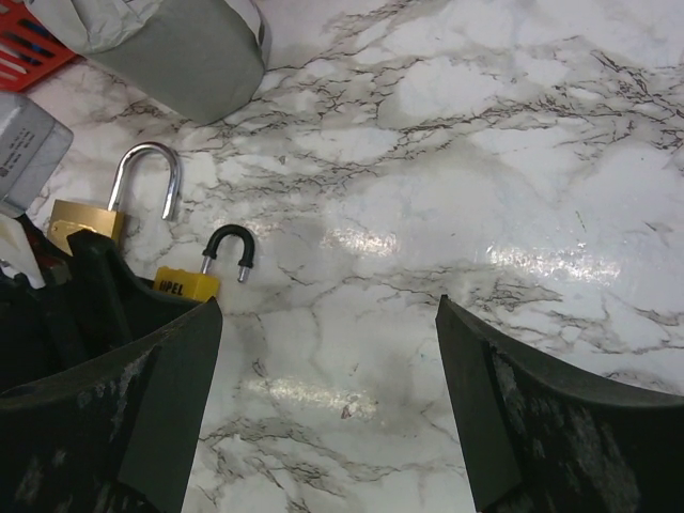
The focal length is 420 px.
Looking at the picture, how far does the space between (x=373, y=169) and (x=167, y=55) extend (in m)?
0.143

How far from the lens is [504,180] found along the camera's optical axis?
0.872 feet

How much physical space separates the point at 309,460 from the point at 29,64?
1.271ft

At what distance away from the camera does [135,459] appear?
0.089 metres

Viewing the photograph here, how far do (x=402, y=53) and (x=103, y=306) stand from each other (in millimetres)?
245

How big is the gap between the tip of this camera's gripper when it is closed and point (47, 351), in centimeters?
13.4

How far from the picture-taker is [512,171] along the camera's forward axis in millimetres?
265

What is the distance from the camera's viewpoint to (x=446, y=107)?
280mm

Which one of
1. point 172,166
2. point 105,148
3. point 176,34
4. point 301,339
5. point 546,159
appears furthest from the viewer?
point 105,148

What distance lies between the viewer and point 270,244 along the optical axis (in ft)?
0.998

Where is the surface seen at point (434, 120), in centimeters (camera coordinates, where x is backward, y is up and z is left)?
(-28.1, 9.3, -6.0)

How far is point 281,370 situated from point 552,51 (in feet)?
0.905

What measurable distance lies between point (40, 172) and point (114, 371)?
11.5 cm

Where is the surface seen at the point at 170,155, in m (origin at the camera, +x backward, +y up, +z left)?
(-0.327, 0.081, 0.136)

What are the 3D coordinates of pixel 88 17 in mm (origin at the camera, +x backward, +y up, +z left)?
(-216, 126, 134)

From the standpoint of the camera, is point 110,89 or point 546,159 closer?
point 546,159

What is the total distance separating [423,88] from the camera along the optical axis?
28.5cm

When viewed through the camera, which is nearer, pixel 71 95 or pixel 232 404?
pixel 232 404

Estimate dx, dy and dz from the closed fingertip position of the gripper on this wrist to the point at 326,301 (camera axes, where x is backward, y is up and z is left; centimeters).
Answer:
(-14.0, -1.0, 0.7)

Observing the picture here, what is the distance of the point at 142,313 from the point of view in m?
0.225

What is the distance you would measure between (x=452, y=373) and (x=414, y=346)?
143mm

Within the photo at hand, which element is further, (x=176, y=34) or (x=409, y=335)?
(x=409, y=335)

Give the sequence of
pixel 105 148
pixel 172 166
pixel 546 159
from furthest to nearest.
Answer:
pixel 105 148 > pixel 172 166 > pixel 546 159

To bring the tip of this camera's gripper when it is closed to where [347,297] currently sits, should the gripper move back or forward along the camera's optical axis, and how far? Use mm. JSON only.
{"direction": "forward", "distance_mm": 137}

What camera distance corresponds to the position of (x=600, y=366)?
0.795 ft

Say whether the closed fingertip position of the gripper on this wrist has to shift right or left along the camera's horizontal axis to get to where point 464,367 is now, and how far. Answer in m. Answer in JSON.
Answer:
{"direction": "right", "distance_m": 0.039}

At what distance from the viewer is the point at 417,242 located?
27.7 centimetres
